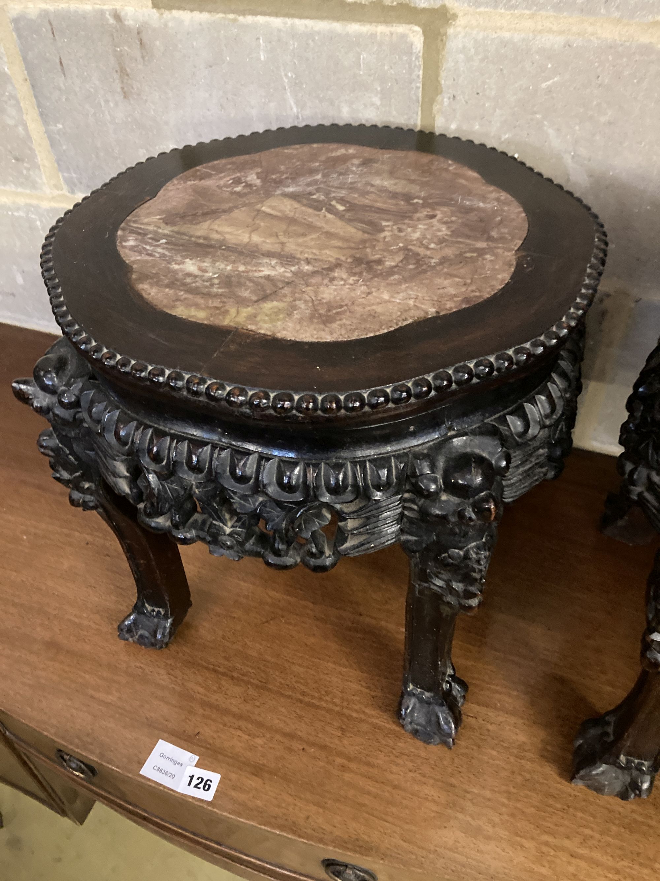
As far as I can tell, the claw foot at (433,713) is 85.0 cm from the camera.
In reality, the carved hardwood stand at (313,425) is 41.6 cm wide.
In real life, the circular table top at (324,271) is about 41.2 cm long.
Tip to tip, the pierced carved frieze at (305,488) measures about 35.2 cm.
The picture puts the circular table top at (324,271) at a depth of 72.5 cm.
